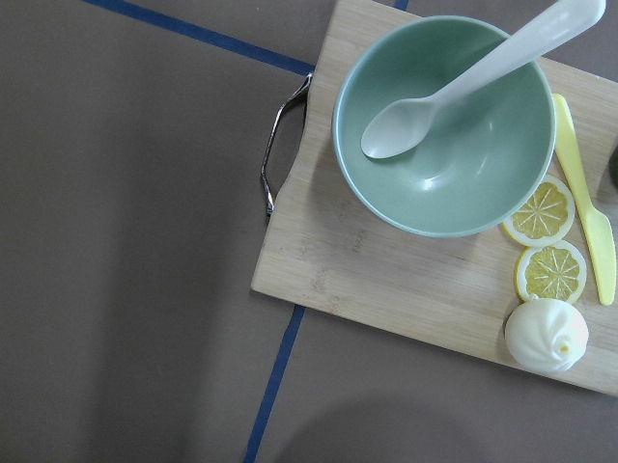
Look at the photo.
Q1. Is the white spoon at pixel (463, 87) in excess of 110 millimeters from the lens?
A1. Yes

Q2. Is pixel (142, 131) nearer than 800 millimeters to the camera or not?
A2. Yes

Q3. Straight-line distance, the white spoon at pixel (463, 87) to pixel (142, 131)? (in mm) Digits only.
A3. 238

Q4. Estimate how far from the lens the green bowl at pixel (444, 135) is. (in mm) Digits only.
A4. 327

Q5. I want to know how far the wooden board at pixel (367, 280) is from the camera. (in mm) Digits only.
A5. 354

